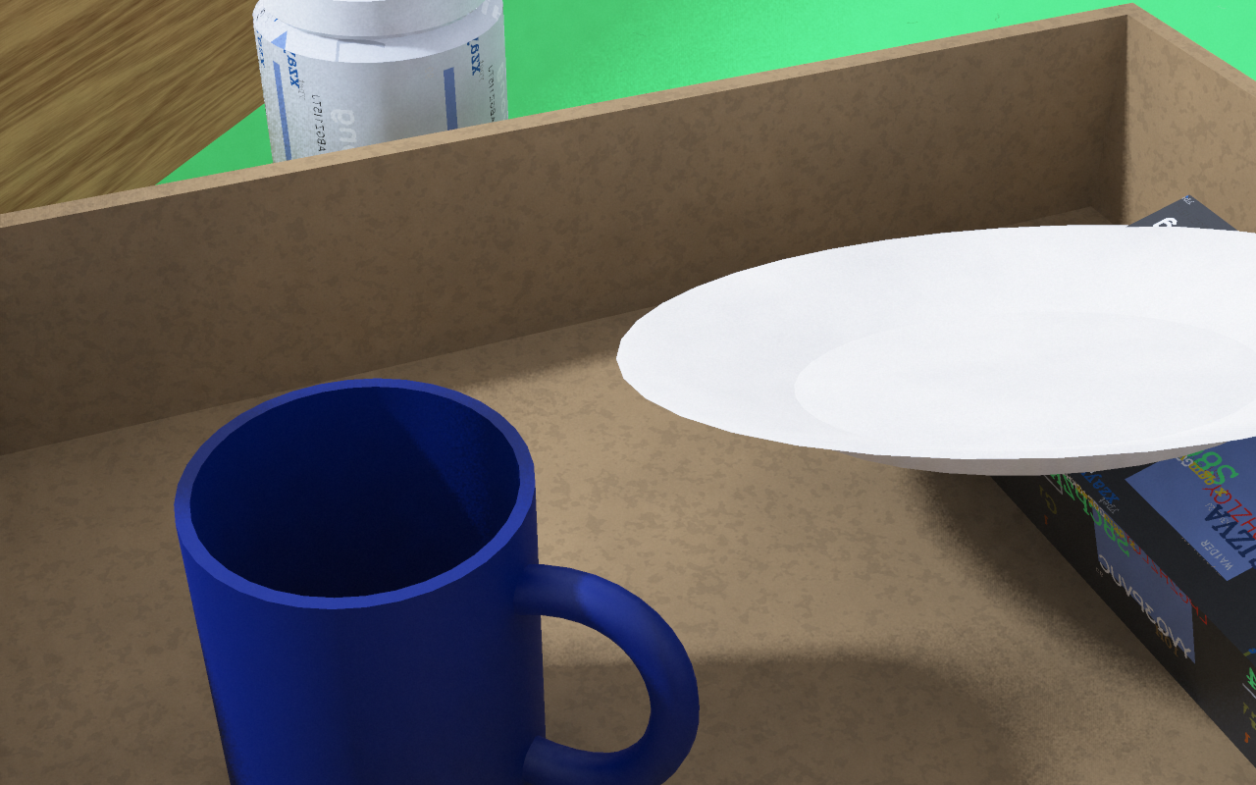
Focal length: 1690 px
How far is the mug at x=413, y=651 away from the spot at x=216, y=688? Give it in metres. 0.051 m.
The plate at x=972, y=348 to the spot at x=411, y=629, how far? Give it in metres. 0.178 m.
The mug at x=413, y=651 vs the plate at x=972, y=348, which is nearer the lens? The mug.
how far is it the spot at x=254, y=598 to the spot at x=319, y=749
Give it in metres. 0.039 m.
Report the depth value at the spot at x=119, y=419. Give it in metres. 0.490 m.
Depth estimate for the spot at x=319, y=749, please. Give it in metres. 0.329 m.
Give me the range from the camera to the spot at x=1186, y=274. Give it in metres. 0.445 m.
